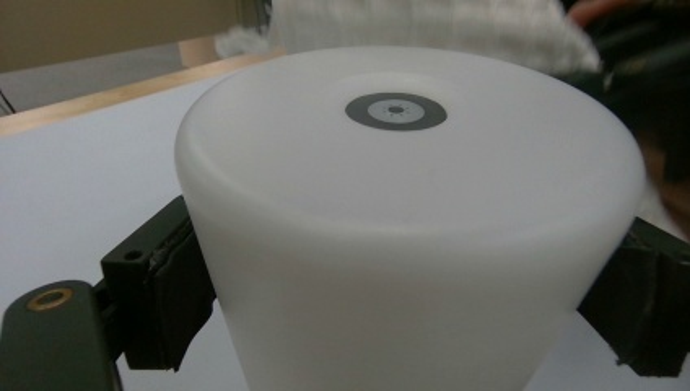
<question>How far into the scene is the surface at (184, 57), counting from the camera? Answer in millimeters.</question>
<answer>1978 millimeters</answer>
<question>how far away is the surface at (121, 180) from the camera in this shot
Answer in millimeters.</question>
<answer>270 millimeters</answer>
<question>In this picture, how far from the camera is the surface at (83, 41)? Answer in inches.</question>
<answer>50.8 inches</answer>
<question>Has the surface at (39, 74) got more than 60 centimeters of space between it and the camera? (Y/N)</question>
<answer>Y</answer>
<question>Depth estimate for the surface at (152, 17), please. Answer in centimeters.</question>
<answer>143.9 centimeters</answer>
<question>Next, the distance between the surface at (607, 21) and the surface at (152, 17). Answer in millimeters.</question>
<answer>1710 millimeters</answer>
